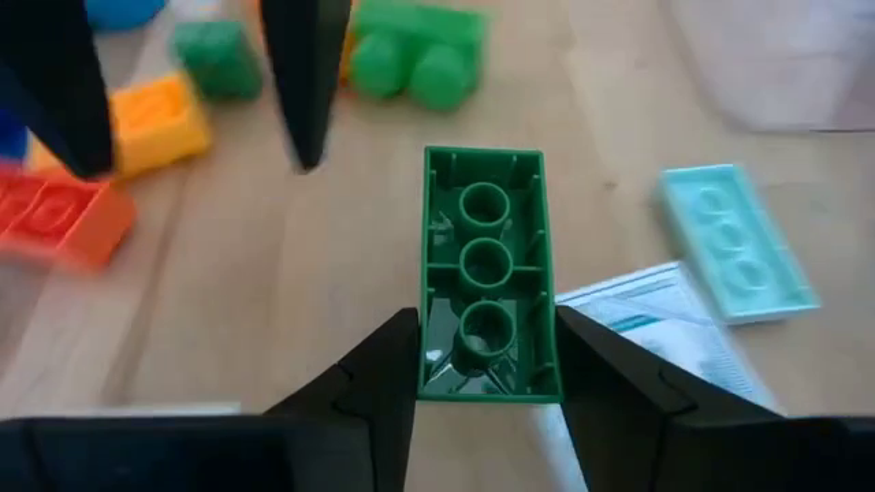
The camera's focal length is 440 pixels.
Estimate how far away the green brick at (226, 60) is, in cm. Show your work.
Physical size ≈ 3.3 cm
Opposite edges: (183, 62), (256, 59)
Size in pixels = sqrt((256 - 183)^2 + (62 - 59)^2) = 73 px
Distance from the camera = focal length * physical size / size in pixels = 440 * 3.3 / 73 = 19.9 cm
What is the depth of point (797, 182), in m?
0.188
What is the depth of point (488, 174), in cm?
11.9
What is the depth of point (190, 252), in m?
0.178
